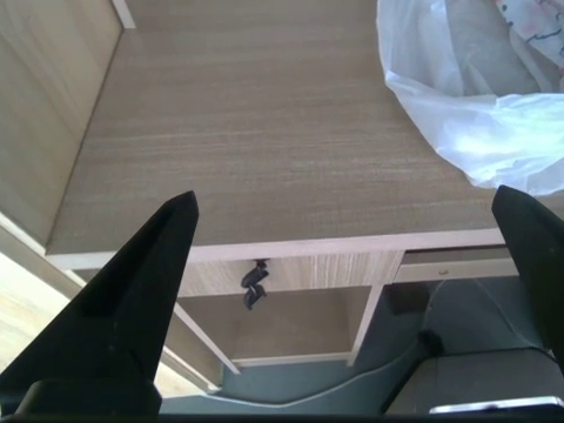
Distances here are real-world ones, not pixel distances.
Kindly provide the distance between the spot at (x=472, y=28) and the spot at (x=317, y=103). Roughly is fine.
Estimated: 8 inches.

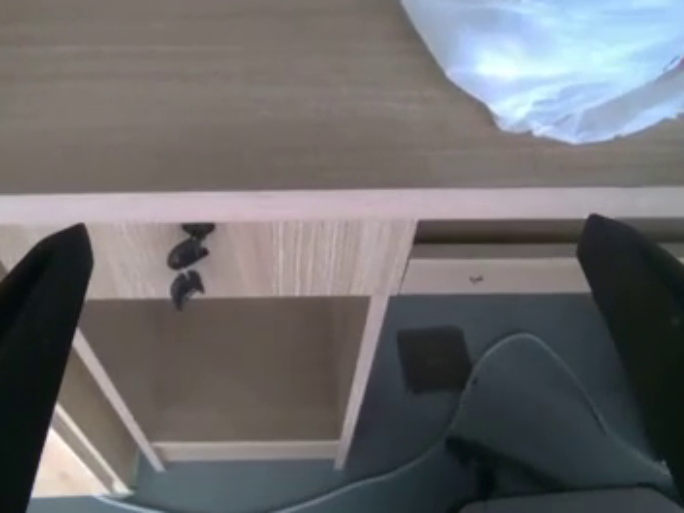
Kindly provide the distance between the spot at (x=475, y=328) and the spot at (x=157, y=287). Roughly is fine.
Estimated: 28 inches.

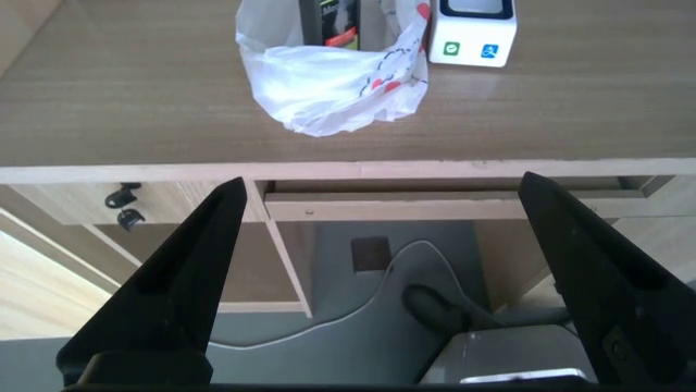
Kindly provide the distance between the spot at (x=634, y=98) and the spot at (x=259, y=294). Roughly is fine.
Estimated: 30 inches.

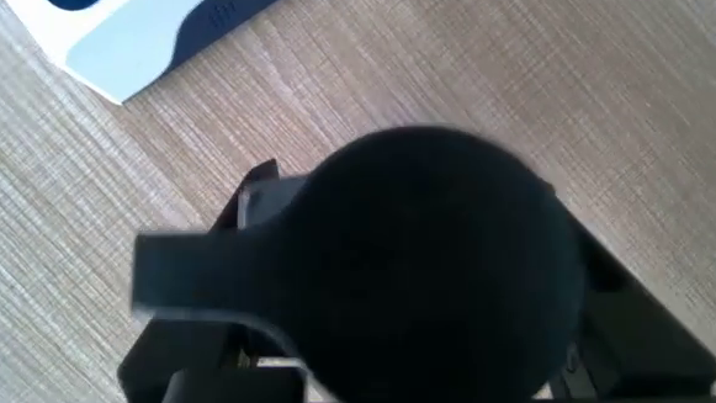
Kindly provide the distance between the spot at (x=582, y=205) and the spot at (x=642, y=8). Roughly is fine.
Estimated: 3 inches.

